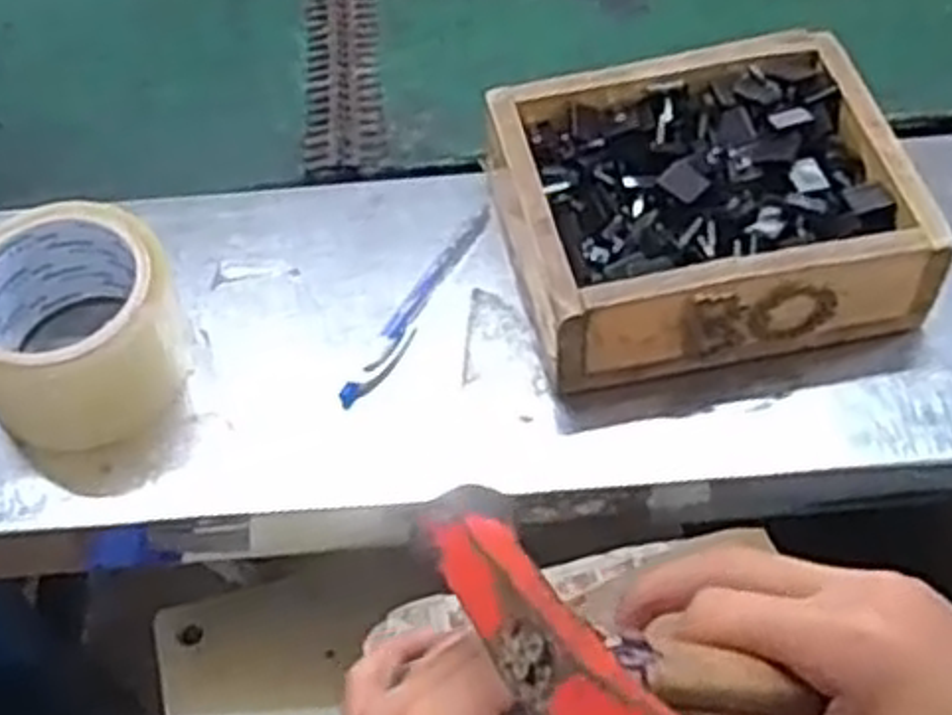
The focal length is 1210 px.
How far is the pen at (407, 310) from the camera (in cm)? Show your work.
Edge pixels: (488, 206), (346, 409)
True size across the line of sight ≈ 12.3 cm
Size in pixels = √((488 − 346)² + (409 − 206)²) = 248 px
Depth = focal length × true size / size in pixels = 1210 × 12.3 / 248 = 60.0 cm
